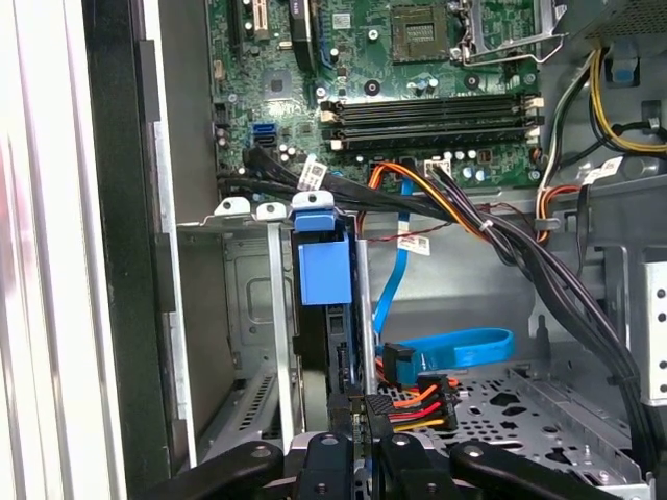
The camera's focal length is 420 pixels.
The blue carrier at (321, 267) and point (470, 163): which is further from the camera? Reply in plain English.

Between the blue carrier at (321, 267) and point (470, 163), the greater distance from the camera belongs to point (470, 163).

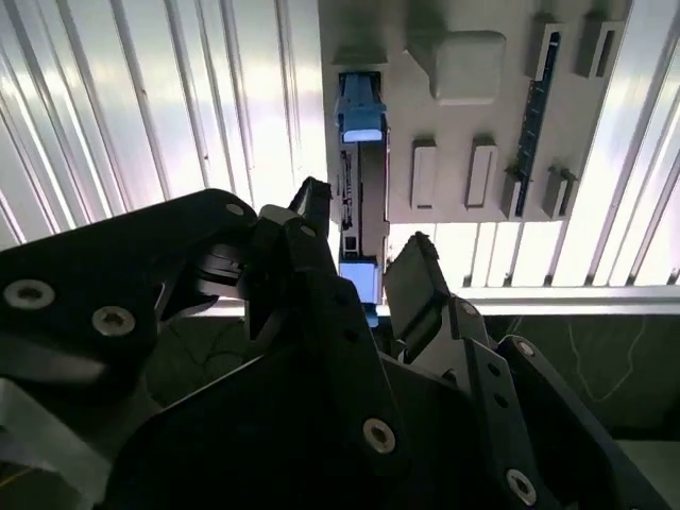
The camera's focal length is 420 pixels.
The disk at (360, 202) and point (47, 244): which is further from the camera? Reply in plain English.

Between the disk at (360, 202) and point (47, 244), the greater distance from the camera belongs to the disk at (360, 202).

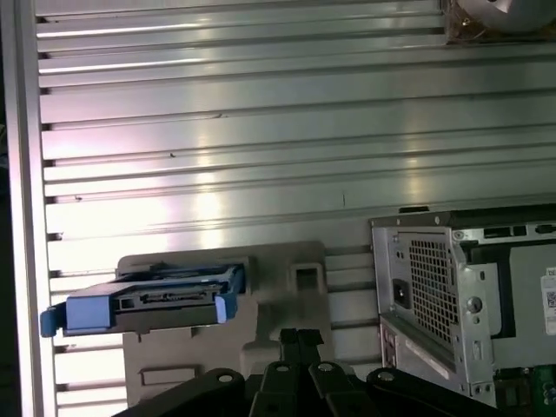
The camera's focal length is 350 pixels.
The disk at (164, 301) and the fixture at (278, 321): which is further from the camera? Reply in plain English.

Between the disk at (164, 301) and the fixture at (278, 321), the greater distance from the camera belongs to the fixture.

